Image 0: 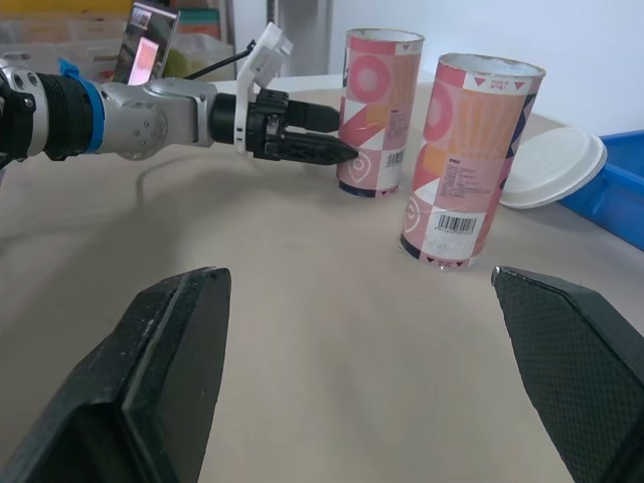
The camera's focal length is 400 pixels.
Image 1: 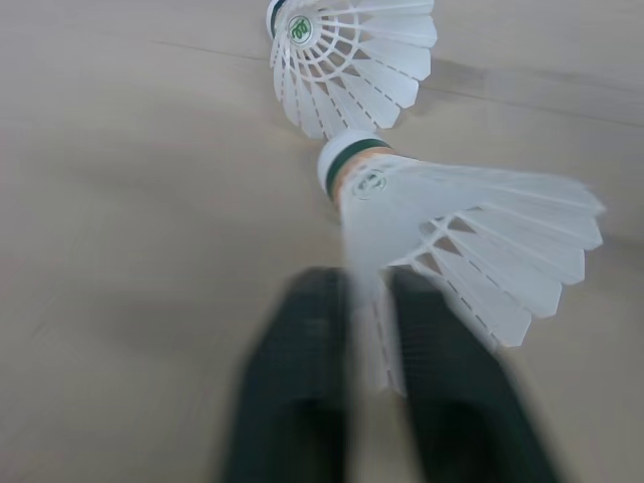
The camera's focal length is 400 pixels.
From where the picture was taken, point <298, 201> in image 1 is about 6.0 inches away.
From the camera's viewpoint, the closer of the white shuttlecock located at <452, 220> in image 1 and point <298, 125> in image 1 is the white shuttlecock located at <452, 220> in image 1.
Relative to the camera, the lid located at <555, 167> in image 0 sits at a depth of 14.7 inches.
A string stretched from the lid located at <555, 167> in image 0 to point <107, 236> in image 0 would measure 15.9 inches.
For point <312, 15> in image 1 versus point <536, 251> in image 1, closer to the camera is point <536, 251> in image 1.
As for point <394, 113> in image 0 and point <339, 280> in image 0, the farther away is point <394, 113> in image 0.
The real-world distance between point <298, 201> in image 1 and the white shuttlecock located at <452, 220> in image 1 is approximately 2.4 inches.
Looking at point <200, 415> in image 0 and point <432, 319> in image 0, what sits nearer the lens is point <200, 415> in image 0.
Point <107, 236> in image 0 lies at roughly 12.3 inches from the camera.
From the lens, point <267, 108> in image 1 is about 7.3 inches away.
